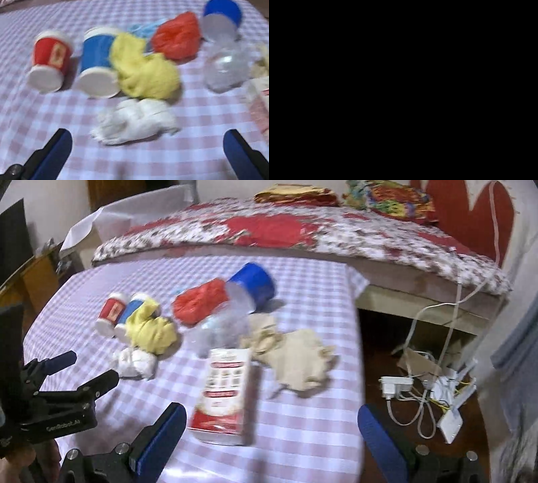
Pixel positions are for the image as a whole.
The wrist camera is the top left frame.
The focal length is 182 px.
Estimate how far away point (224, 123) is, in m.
0.201
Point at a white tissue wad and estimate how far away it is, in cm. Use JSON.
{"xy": [134, 125], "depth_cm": 17.5}
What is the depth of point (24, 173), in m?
0.061
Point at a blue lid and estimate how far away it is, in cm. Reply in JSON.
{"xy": [224, 7], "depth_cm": 27.3}
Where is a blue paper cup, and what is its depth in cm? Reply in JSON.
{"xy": [98, 64], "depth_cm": 21.0}
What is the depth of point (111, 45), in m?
0.228
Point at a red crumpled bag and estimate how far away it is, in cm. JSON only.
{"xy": [175, 39], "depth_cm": 26.2}
